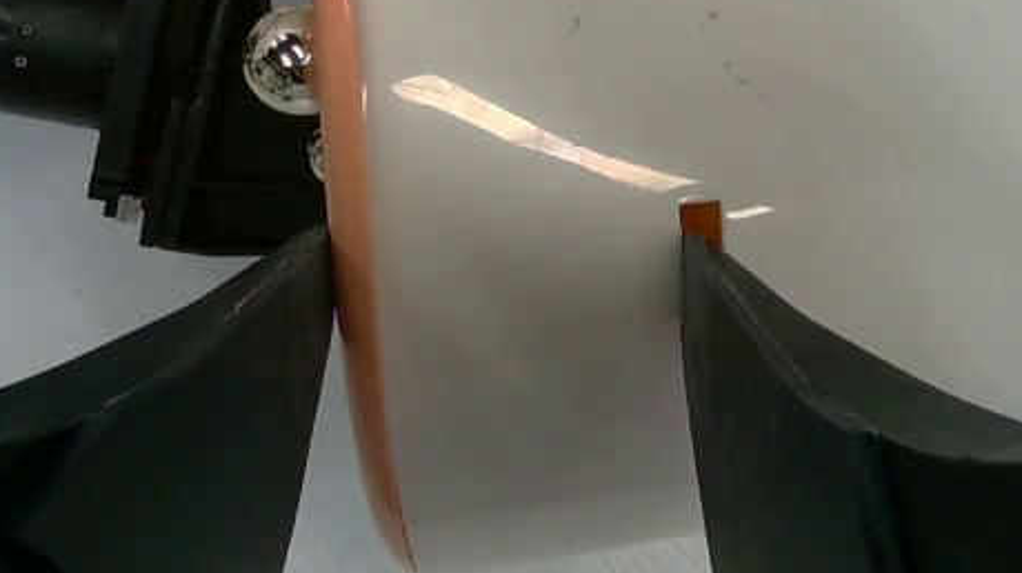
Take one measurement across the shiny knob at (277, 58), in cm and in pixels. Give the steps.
Physical size ≈ 2.1 cm
Edge pixels: (274, 12), (282, 112)
Size in the image = √((282 − 274)² + (112 − 12)²) = 100 px
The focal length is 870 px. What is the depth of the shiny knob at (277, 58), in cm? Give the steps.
Depth = focal length × physical size ÷ size in the image = 870 × 2.1 ÷ 100 = 18.3 cm
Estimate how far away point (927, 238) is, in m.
0.15
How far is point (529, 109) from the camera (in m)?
0.13
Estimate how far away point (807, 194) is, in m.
0.14
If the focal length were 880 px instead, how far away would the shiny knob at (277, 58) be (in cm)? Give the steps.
Depth = focal length × physical size ÷ size in the image = 880 × 2.1 ÷ 100 = 18.5 cm
